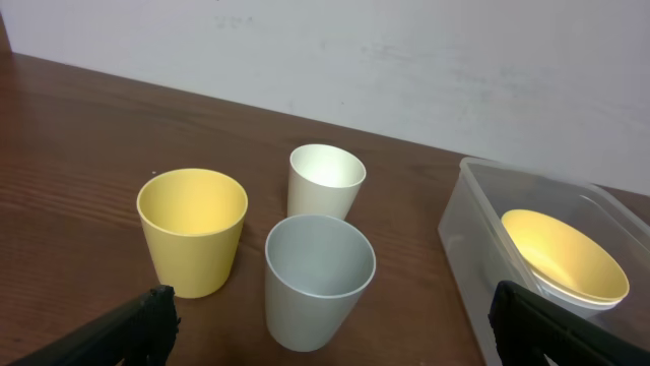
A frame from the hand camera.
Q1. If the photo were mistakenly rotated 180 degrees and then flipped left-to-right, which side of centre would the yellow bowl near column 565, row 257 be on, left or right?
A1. Right.

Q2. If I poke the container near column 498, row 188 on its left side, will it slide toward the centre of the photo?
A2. No.

